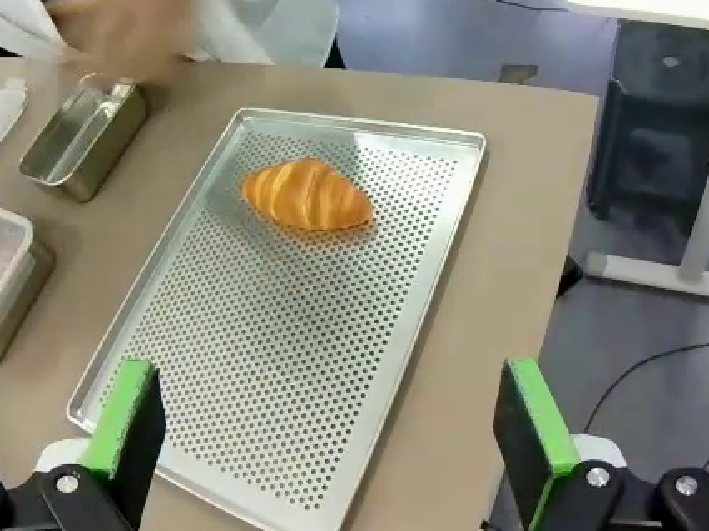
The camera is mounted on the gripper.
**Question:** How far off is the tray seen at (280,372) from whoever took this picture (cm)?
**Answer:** 51.5 cm, roughly.

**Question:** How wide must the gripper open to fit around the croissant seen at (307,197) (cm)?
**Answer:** 7.2 cm, roughly.

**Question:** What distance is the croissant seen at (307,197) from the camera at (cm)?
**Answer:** About 56.3 cm.

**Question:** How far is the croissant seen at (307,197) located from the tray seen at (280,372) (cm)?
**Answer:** Around 16.2 cm, point to point.

